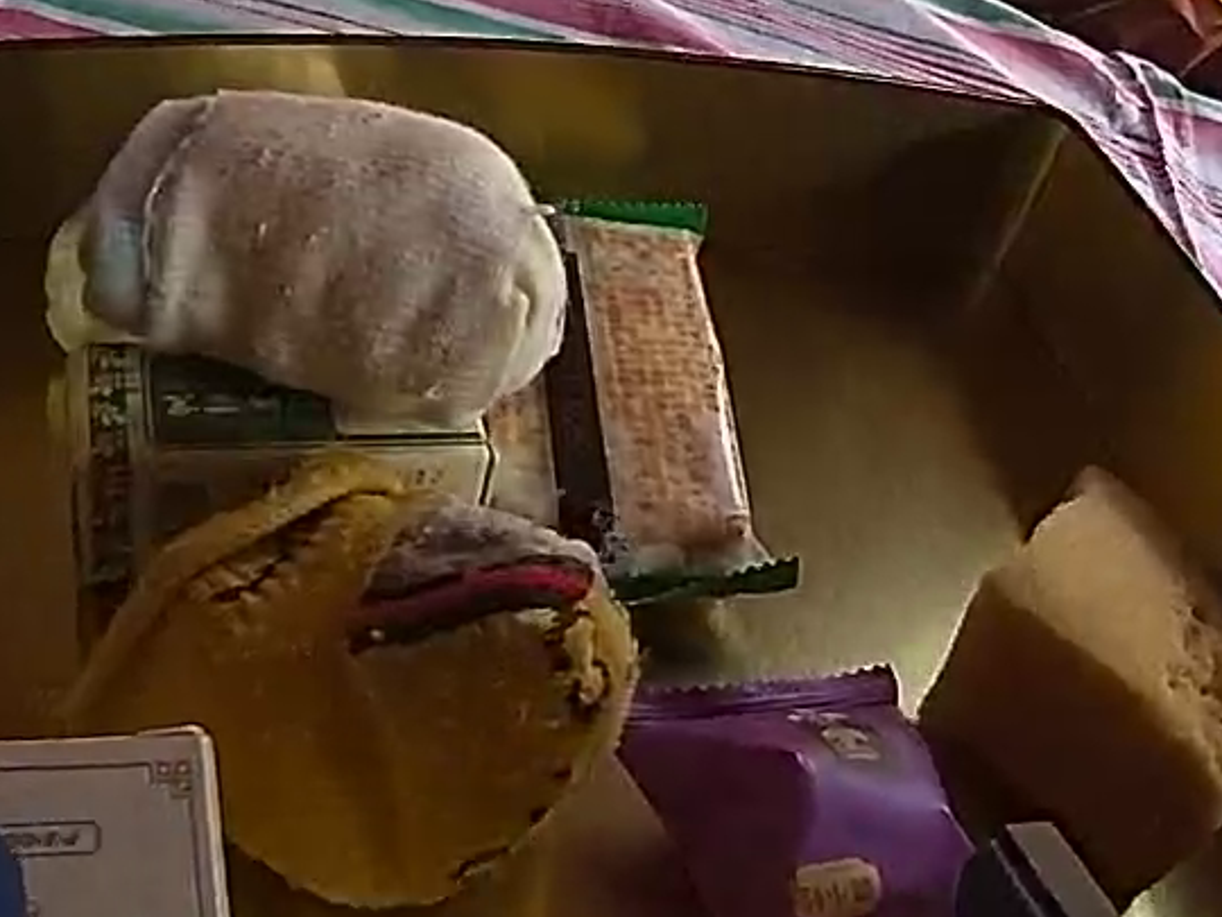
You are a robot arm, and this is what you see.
> To centre the yellow rolled sock seen at (406,678) in a zoomed-in view, which direction should the view window pan, left or right?
left
> In a mirrored, selfie-style preview of this shot, which way from the wrapped bar is the white rolled sock seen at (313,247): left or right?
right
> If you slide a sheet of paper up over the printed photo from its bottom edge, which of the wrapped bar or the yellow rolled sock seen at (406,678) gets hidden first?
the yellow rolled sock
> With only the camera's flash lighting them and equally reflective surfaces, which should I tell someone will look dimmer, the yellow rolled sock seen at (406,678) or the wrapped bar?
the wrapped bar
> In pixel coordinates where y counts downward from the top row, which of the yellow rolled sock seen at (406,678) or the wrapped bar has the smaller y value?
the wrapped bar
> Viewing this image upside down (turned, not mirrored), which side of the white rolled sock seen at (313,247) is the wrapped bar on, left or right?
left
